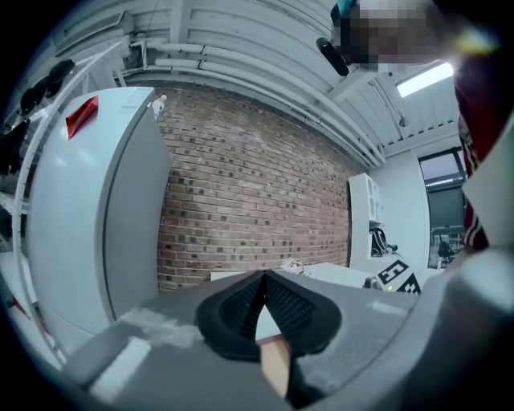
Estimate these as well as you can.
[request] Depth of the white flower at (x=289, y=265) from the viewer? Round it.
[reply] 60 cm
